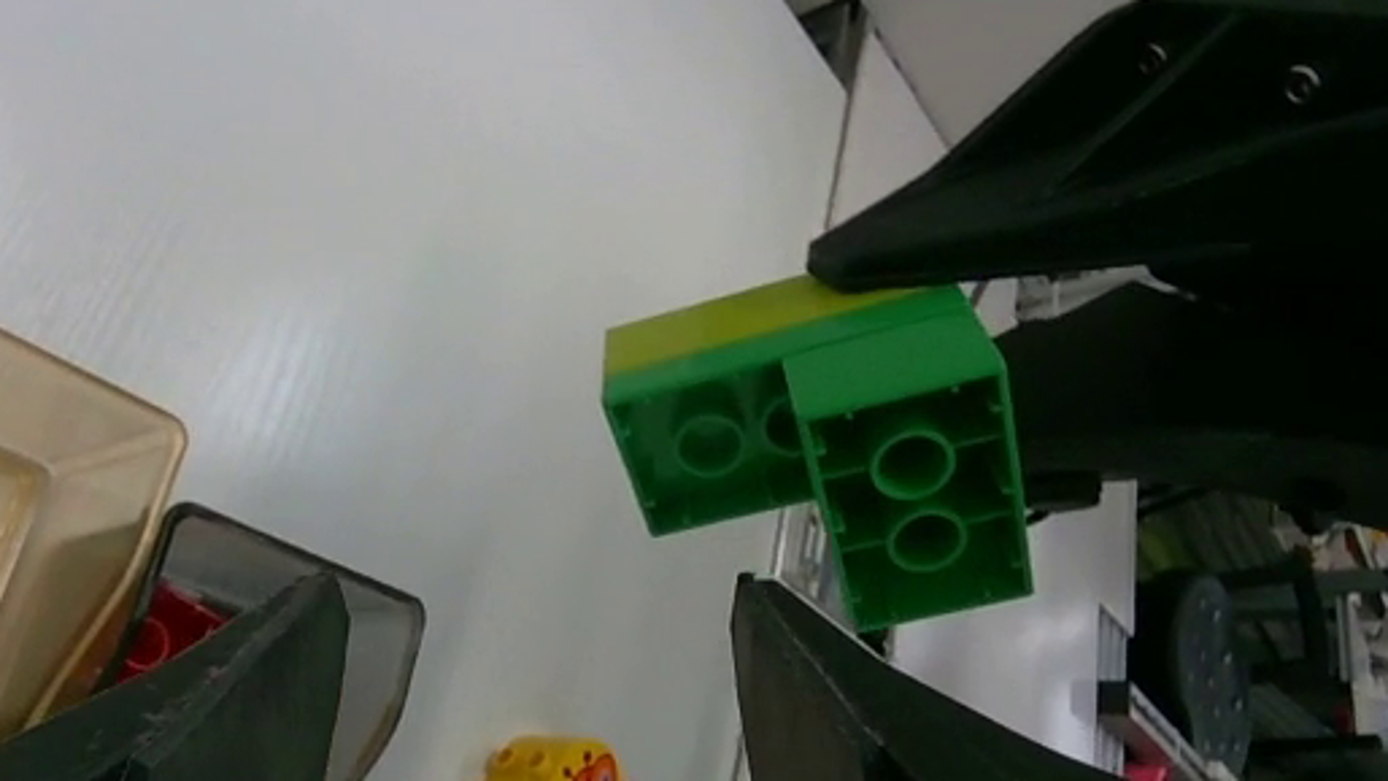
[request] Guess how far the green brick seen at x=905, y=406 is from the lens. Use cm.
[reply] 16.8 centimeters
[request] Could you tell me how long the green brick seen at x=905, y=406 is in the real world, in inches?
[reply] 2.0 inches
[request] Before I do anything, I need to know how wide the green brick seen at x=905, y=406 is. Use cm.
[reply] 3.2 centimeters
